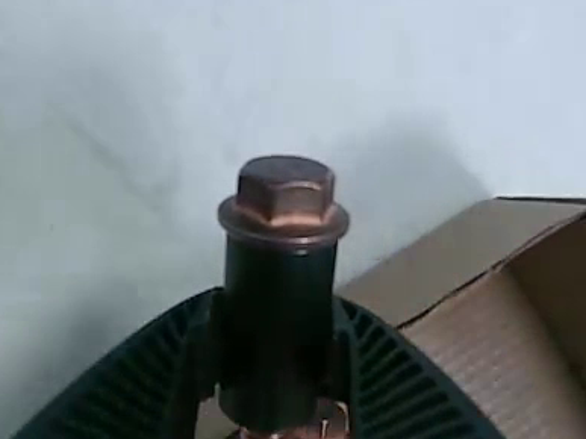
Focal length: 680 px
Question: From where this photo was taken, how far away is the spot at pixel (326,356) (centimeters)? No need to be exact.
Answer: 13 cm

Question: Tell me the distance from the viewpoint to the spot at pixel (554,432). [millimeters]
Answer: 196 mm

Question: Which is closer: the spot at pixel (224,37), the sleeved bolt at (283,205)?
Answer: the sleeved bolt at (283,205)

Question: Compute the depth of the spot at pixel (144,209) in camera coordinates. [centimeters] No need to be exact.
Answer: 17 cm

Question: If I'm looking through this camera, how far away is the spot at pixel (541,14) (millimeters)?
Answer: 189 mm

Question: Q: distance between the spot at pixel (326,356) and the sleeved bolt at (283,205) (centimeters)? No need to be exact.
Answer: 3 cm

